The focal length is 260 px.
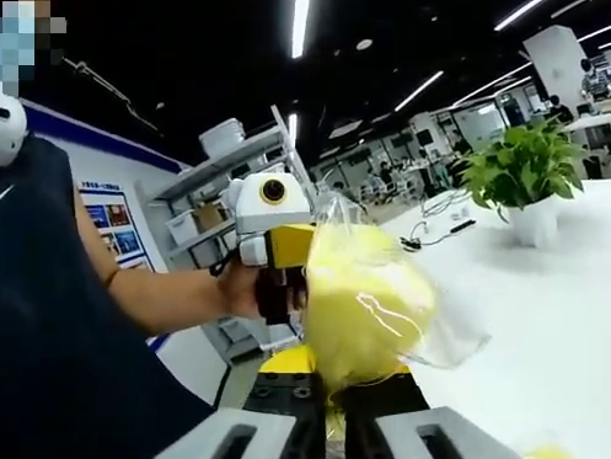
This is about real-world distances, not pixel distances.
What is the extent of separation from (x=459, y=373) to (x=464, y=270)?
372 millimetres

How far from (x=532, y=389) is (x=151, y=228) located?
8.990 ft

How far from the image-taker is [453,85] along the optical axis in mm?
4485

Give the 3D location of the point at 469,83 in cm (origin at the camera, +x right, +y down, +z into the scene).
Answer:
(350.6, -331.3, 422.9)

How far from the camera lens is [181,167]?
349.6cm

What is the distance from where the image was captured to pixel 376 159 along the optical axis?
552.6 cm

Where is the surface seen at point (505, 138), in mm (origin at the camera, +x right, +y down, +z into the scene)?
(451, -215, 436)

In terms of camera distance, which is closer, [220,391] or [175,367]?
[175,367]

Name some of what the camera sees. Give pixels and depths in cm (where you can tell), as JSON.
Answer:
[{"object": "potted plant", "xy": [521, 177], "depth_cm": 40.1}, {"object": "white table", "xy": [605, 350]}, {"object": "yellow silicone block", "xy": [365, 305]}, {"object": "crinkled clear plastic bag", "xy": [438, 336]}]

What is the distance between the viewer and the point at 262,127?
4.224 m

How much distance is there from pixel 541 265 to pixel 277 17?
9.000ft

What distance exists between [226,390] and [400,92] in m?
5.880

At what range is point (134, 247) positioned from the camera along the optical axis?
1.867 meters

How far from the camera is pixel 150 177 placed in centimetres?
255.1

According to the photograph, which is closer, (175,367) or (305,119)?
(175,367)

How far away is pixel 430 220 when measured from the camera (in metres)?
1.198

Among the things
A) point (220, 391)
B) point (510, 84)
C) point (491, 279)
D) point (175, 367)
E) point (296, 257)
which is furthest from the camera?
point (510, 84)

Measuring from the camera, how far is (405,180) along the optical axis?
17.804 ft
